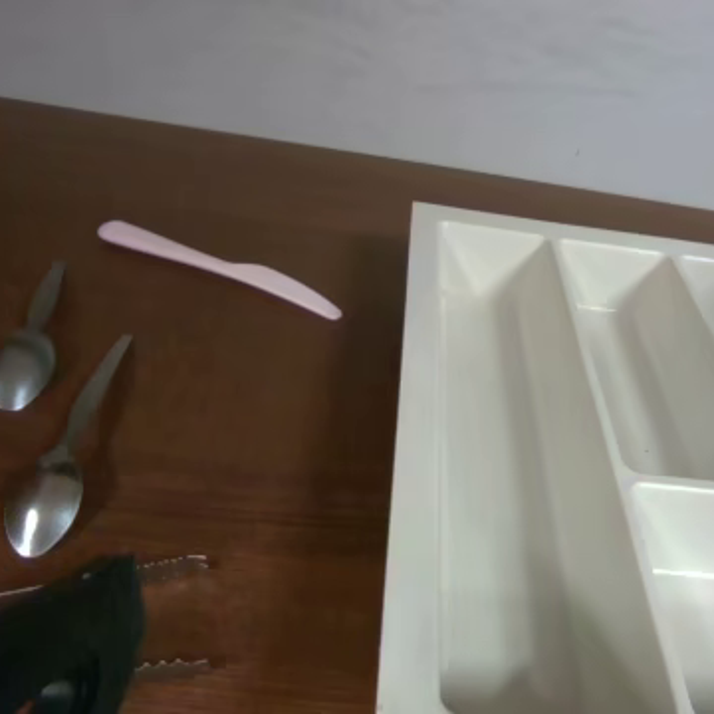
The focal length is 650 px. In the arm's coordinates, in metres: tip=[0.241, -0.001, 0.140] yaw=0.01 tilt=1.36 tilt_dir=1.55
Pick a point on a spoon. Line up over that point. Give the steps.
Spoon: at (40, 512)
Where the gripper would land: below the picture
Offset right in the picture ≈ -0.139 m
Offset up in the picture ≈ 0.103 m
Picture right, in the arm's axes = (cos(yaw), sin(yaw)) = (cos(0.01), sin(0.01)) = (1.000, 0.010)
Picture up, in the arm's axes = (-sin(yaw), cos(yaw)) = (-0.010, 1.000)
Move = offset right × picture right + offset up × picture up = -0.139 × (1.000, 0.010) + 0.103 × (-0.010, 1.000) = (-0.140, 0.102) m
Target = tip + move = (0.241, -0.001) + (-0.140, 0.102) = (0.101, 0.101) m
Distance to move = √((-0.140)² + 0.102²) = 0.173 m
Lined up before moving (within 0.02 m)? 0.173 ≥ 0.02, so no
